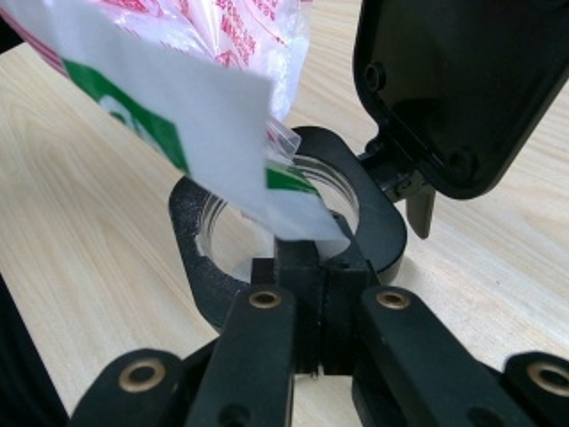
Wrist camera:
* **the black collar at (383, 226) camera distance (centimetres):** 12.8
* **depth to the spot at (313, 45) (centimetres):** 33.9
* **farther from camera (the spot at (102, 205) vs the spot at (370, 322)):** spot at (102, 205)
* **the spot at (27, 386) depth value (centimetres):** 28.7
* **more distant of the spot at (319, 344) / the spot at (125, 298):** spot at (125, 298)
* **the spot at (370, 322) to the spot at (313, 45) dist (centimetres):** 31.9
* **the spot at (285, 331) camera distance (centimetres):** 6.3
